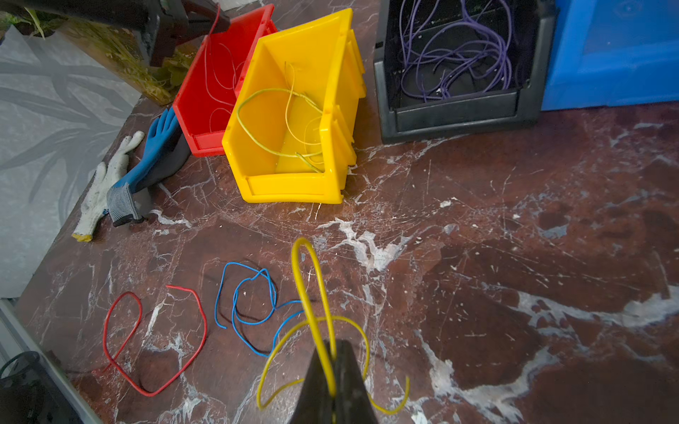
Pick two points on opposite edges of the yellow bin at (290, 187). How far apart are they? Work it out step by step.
True size ≈ 18.3 cm
Opposite edges: (292, 201), (295, 27)
Size in the image = √((295 - 292)² + (201 - 27)²) = 174 px
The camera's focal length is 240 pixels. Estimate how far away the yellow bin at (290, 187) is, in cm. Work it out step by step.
Distance = focal length × true size / size in the image = 240 × 18.3 / 174 = 25.2 cm
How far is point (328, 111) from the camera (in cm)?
20.3
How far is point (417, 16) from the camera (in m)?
0.286
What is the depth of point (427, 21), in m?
0.290
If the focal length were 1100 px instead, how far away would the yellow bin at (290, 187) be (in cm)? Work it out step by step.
Distance = focal length × true size / size in the image = 1100 × 18.3 / 174 = 115.7 cm
